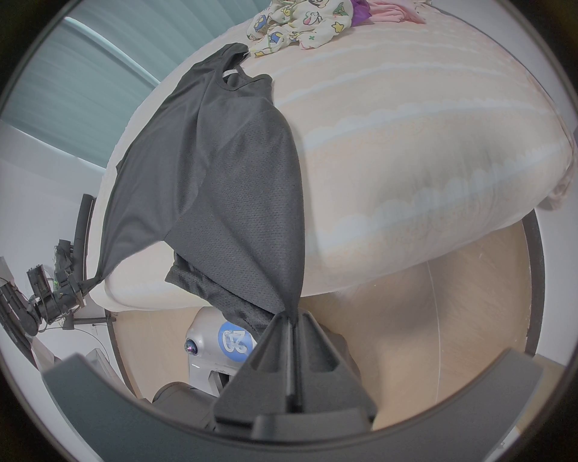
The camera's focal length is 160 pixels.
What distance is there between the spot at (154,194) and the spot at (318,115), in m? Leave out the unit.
0.237
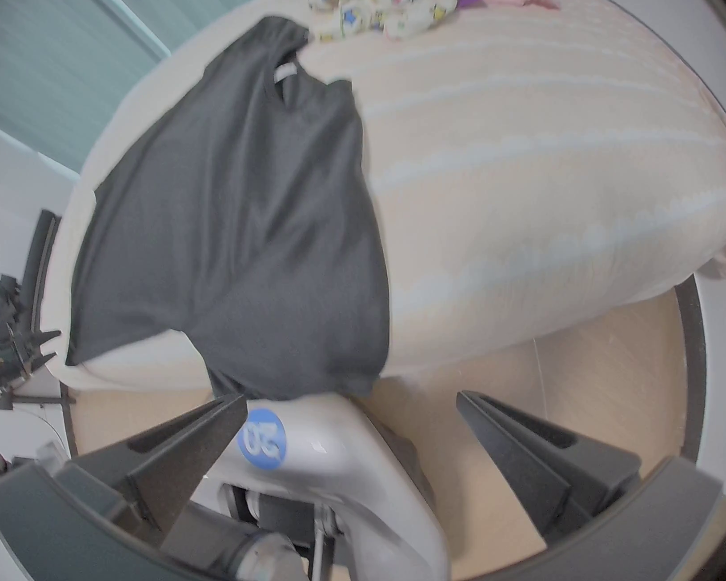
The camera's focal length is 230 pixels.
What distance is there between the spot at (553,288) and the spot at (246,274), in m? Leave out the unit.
0.197
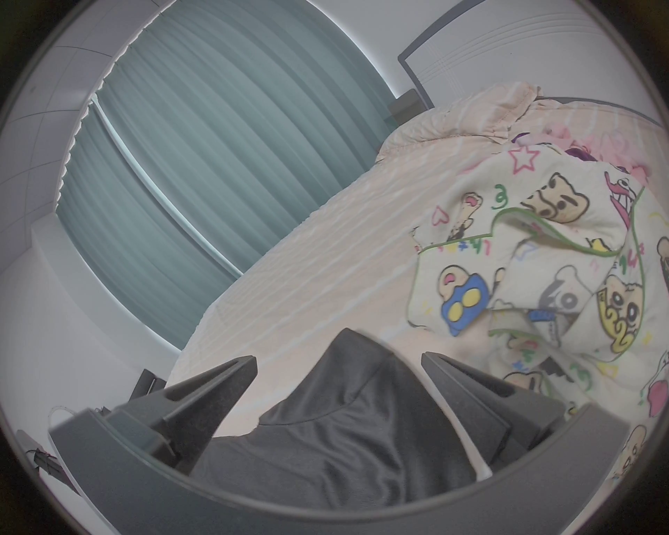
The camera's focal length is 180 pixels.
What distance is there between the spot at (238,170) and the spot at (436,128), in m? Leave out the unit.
1.190
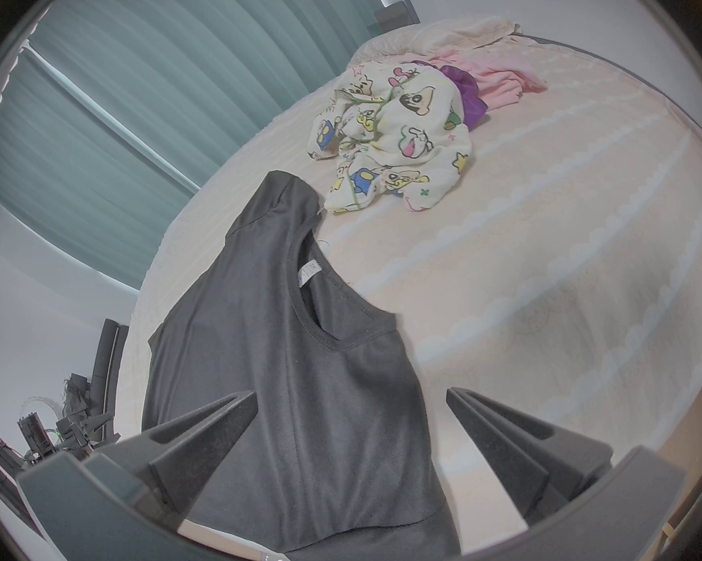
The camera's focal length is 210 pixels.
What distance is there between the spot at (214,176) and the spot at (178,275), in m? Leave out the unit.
0.726
